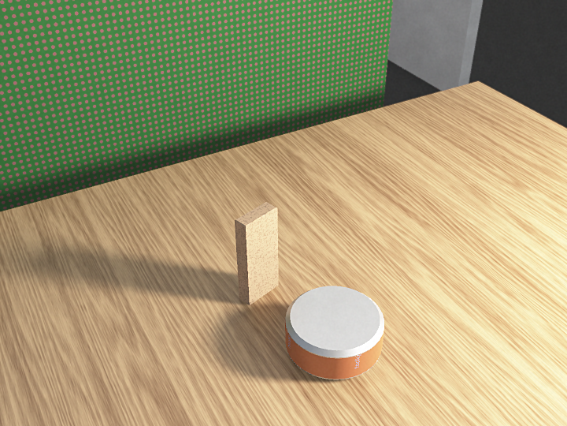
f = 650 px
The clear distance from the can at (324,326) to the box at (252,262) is 47 millimeters.
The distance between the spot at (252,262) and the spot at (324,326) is 91 millimeters.
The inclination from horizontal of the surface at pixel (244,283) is 90 deg.
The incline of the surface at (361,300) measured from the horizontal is 0 deg.
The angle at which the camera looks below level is 36 deg.
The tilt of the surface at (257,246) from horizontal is 90 deg.
